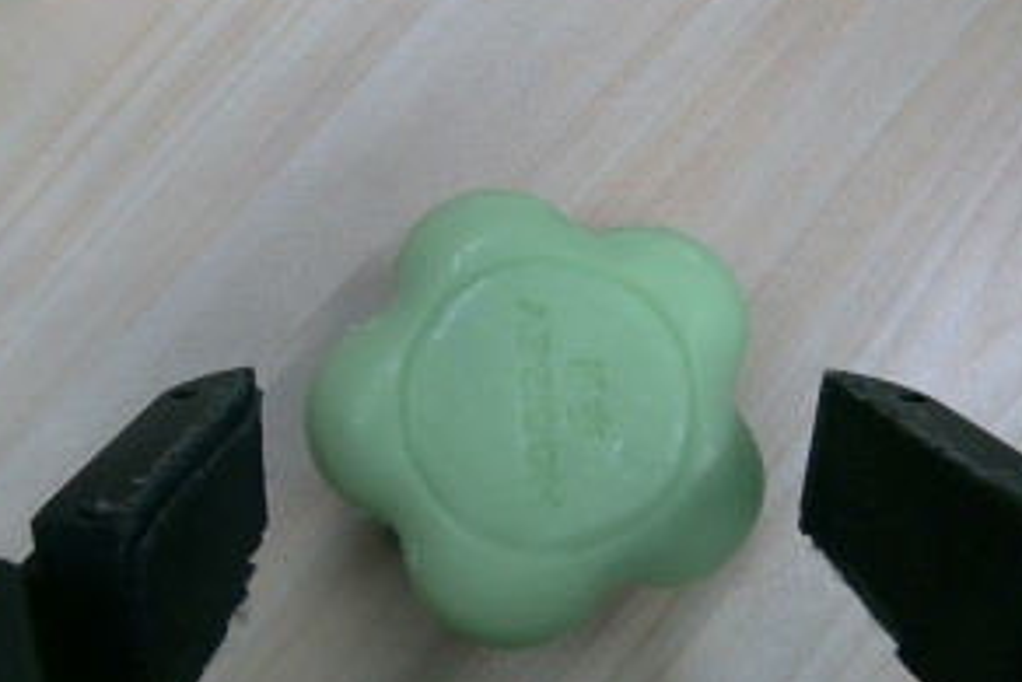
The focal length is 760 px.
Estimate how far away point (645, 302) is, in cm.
10.2
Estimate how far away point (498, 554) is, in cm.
9.7
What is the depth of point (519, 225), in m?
0.105
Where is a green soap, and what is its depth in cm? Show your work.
Location: (526, 428)
Edge pixels: (337, 484), (743, 320)
Span in the image = √((743 - 337)² + (484 - 320)²) = 438 px
Actual span ≈ 6.0 cm
Distance = focal length · actual span / span in the image = 760 · 6.0 / 438 = 10.4 cm
